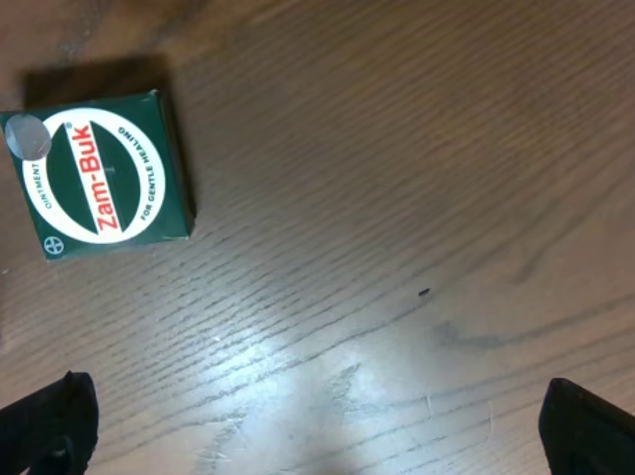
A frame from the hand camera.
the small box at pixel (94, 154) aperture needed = 0.062 metres.
